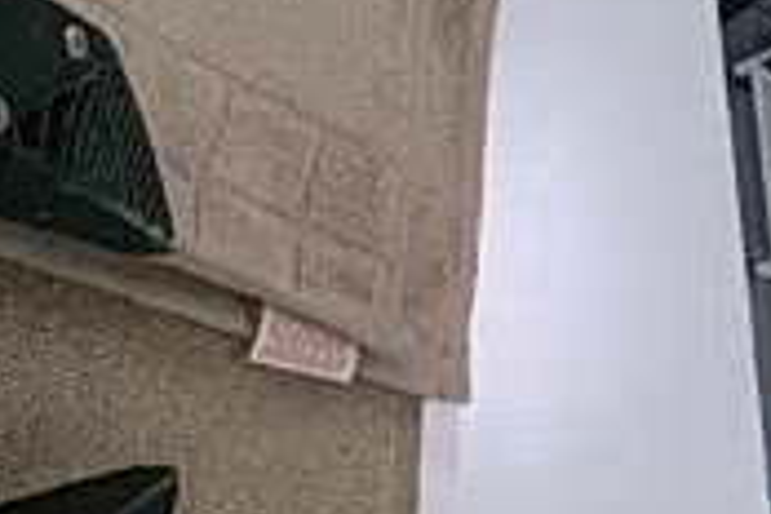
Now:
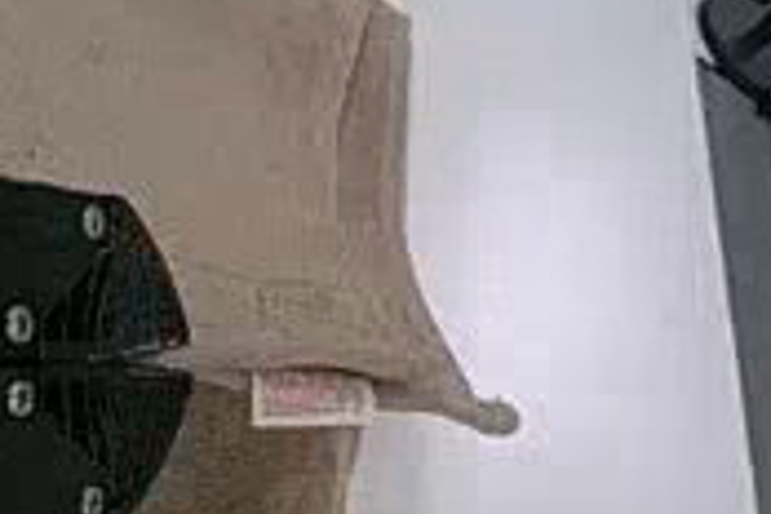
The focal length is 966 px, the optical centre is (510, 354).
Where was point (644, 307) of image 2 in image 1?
[661, 220]
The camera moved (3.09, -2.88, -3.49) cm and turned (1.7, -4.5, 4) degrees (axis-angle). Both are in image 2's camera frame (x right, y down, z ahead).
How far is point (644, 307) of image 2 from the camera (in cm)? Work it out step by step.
In image 1: (661, 220)
Lens distortion: small
Corrected for the turn = (661, 220) rotated by (-1.7, 4.5, -4) degrees = (730, 234)
Shift in x = 730 − 644 = 86 px
Pixels from centre = 730 − 510 = 220 px
Depth = (focal length × move right − pixels from centre × move ahead) ÷ shift = (966 × 3.09 − 220 × (-3.49)) ÷ 86 = (2984.94 − (-767.8)) ÷ 86 = 3752.74 ÷ 86 = 43.6 cm
